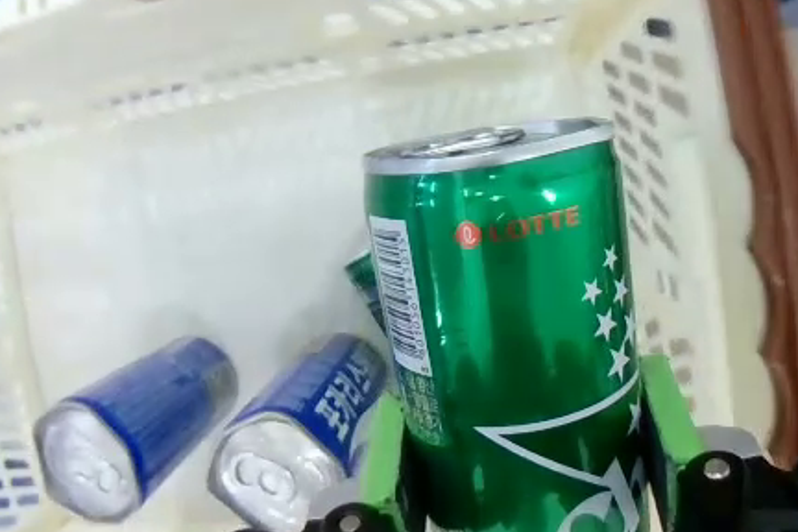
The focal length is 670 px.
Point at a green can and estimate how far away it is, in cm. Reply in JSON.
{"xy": [523, 359], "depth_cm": 10.6}
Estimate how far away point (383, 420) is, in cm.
13.1
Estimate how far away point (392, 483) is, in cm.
10.9
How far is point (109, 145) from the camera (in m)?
0.34
